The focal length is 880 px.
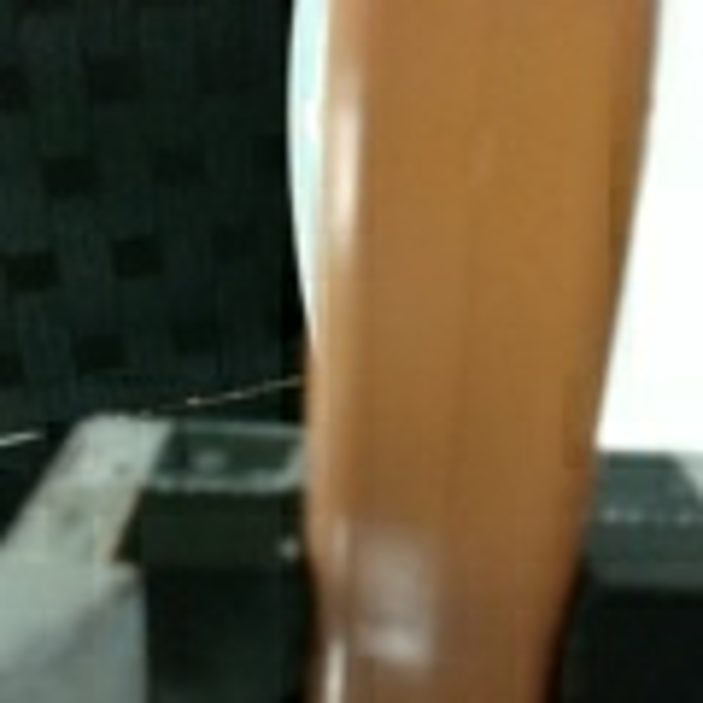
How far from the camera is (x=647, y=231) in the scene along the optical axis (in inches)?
6.58

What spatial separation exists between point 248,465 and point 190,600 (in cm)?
1.3

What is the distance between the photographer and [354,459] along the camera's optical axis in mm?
52

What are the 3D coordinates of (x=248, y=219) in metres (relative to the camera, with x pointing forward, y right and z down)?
(0.675, -0.100, -0.122)

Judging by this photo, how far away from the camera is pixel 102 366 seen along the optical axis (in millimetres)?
684

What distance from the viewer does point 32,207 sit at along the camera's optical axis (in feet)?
2.038

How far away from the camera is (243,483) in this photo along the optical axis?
0.063 m

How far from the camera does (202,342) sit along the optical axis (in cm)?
70.4

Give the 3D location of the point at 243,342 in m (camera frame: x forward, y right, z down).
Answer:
(0.717, -0.111, -0.030)

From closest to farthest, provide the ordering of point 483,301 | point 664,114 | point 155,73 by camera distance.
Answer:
point 483,301
point 664,114
point 155,73

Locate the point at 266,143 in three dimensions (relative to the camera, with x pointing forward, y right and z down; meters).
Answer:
(0.655, -0.083, -0.174)

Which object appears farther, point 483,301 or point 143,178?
point 143,178

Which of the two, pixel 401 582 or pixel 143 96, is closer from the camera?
pixel 401 582

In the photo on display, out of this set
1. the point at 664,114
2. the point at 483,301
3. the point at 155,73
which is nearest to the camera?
the point at 483,301

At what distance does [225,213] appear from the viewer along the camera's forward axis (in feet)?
2.191

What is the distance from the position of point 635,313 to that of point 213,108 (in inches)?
20.49

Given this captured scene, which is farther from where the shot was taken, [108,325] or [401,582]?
[108,325]

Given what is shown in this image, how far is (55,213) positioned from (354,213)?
2.077 ft

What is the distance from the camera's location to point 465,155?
44mm

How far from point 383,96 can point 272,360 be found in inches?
27.36

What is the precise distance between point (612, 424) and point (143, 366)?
1.846 ft

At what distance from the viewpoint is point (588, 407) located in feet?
0.166

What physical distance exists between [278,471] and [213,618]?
0.012m
